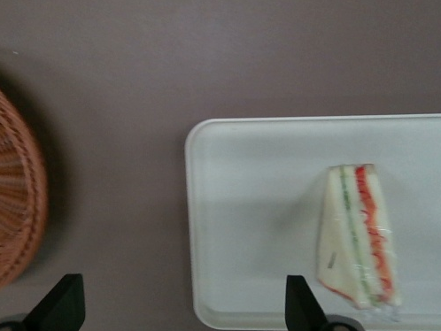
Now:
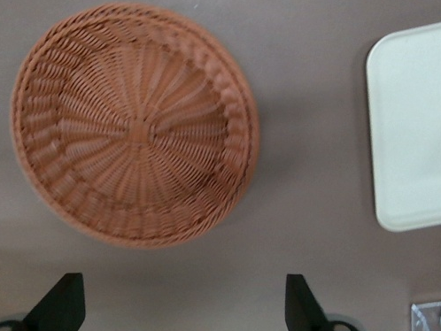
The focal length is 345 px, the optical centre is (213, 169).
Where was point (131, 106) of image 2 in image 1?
out of view
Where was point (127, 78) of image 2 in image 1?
out of view
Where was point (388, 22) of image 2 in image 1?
[213, 106]
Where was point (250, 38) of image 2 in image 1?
[68, 96]
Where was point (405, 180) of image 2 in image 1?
[228, 275]
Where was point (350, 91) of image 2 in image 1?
[171, 170]
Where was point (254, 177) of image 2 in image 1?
[68, 240]
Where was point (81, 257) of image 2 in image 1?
out of view
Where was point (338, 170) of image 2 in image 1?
[157, 250]
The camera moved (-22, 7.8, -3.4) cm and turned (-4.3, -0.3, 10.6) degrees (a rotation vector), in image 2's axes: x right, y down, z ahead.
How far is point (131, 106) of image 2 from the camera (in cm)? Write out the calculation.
In image 1: out of view, so can't triangulate
Estimated depth ≈ 42.7 cm
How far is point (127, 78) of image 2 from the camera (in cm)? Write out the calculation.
In image 1: out of view, so can't triangulate
Estimated depth ≈ 41.8 cm
